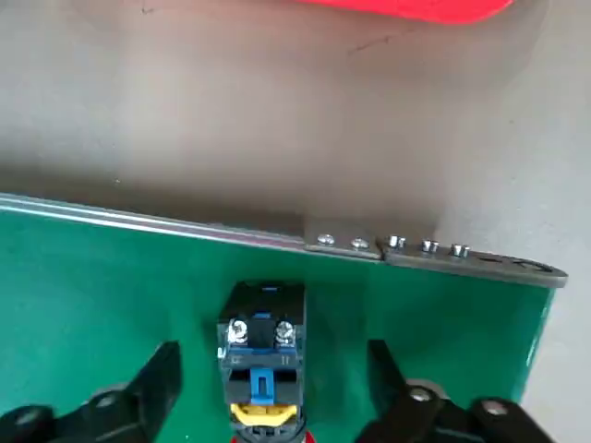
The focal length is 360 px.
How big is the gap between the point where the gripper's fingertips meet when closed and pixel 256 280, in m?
0.03

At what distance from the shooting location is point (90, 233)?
0.16 m

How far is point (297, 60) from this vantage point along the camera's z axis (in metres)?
0.20

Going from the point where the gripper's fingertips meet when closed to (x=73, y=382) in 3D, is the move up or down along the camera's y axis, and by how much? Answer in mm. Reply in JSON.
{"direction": "down", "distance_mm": 24}

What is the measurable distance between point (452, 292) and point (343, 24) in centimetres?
15.0

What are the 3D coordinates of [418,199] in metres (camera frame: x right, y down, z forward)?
(0.073, -0.014, 0.214)

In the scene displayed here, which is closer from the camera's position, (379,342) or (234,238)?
(379,342)

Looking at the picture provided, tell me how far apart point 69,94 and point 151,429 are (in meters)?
0.19

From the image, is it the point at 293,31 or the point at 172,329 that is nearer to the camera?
the point at 172,329

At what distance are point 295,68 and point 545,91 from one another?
14.1 cm

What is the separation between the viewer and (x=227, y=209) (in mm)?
218

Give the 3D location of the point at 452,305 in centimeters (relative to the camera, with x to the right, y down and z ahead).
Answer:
(6.9, 3.7, 15.8)

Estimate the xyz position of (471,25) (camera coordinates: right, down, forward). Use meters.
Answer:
(0.095, -0.108, 0.193)

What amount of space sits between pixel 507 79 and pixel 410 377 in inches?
6.66

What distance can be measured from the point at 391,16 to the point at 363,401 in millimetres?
200

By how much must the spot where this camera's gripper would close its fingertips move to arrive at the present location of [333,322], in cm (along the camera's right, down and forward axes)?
(2.5, -1.0, 0.6)

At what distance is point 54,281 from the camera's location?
163mm

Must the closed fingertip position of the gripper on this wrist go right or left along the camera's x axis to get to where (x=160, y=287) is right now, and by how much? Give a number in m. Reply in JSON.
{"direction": "left", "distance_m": 0.053}

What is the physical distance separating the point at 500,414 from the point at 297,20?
0.648 feet

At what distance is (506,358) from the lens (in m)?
0.16

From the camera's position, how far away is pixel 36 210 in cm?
15.7

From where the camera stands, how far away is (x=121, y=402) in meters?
0.10

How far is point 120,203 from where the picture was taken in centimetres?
21.9

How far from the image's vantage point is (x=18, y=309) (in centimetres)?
16.7

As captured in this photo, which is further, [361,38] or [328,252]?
[361,38]

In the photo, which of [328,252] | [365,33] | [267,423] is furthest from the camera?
[365,33]

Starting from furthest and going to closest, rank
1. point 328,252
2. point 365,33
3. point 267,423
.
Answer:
point 365,33 > point 328,252 > point 267,423
